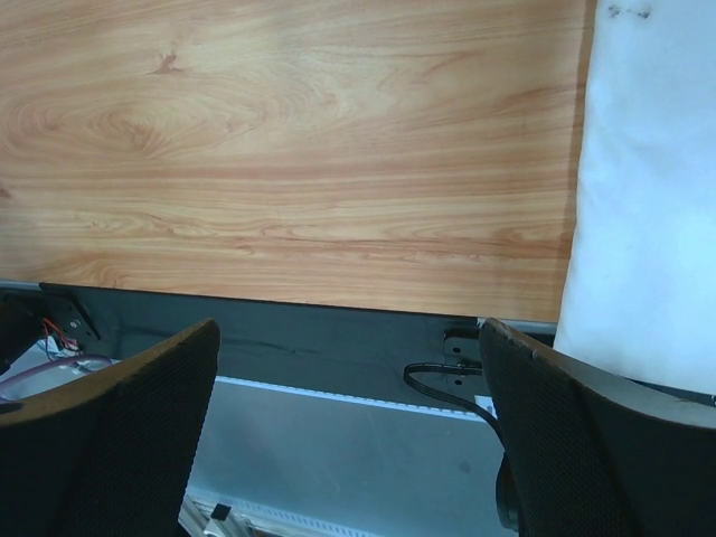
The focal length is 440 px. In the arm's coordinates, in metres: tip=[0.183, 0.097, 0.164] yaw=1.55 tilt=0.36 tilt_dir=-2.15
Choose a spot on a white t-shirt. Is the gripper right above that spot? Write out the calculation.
White t-shirt: at (649, 168)
Spot straight below the gripper: (427, 151)
Error right in the image ≈ 0.107 m
Error up in the image ≈ 0.021 m (measured in the arm's xy plane; from this camera angle, the point appears below the landing spot)
Image right, in the arm's axes = (cos(yaw), sin(yaw)) = (cos(1.55), sin(1.55)) = (0.021, 1.000)
Image up, in the arm's axes = (-sin(yaw), cos(yaw)) = (-1.000, 0.021)
Move = error right * image right + error up * image up = 0.107 * (0.021, 1.000) + 0.021 * (-1.000, 0.021) = (-0.019, 0.107) m
Target = tip + move = (0.183, 0.097) + (-0.019, 0.107) = (0.164, 0.204) m
Distance to move = sqrt((-0.019)^2 + 0.107^2) = 0.109 m
Lined up (within 0.02 m)? 0.109 >= 0.02, so no
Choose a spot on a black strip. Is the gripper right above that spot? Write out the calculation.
Black strip: at (281, 337)
Spot straight below the gripper: (427, 151)
Error right in the image ≈ -0.118 m
Error up in the image ≈ -0.202 m
Image right, in the arm's axes = (cos(yaw), sin(yaw)) = (cos(1.55), sin(1.55)) = (0.021, 1.000)
Image up, in the arm's axes = (-sin(yaw), cos(yaw)) = (-1.000, 0.021)
Move = error right * image right + error up * image up = -0.118 * (0.021, 1.000) + (-0.202) * (-1.000, 0.021) = (0.200, -0.122) m
Target = tip + move = (0.183, 0.097) + (0.200, -0.122) = (0.383, -0.025) m
Distance to move = sqrt(0.200^2 + (-0.122)^2) = 0.234 m
Lined up (within 0.02 m)? 0.234 >= 0.02, so no
